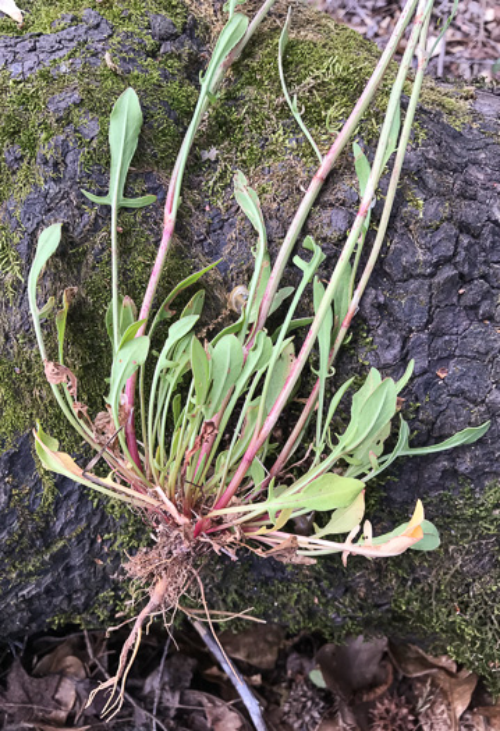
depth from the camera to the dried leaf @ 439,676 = 27.8 cm.
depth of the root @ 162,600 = 23.0 cm.
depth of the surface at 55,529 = 24.4 cm.
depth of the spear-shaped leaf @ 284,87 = 23.8 cm.
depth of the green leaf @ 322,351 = 22.2 cm.
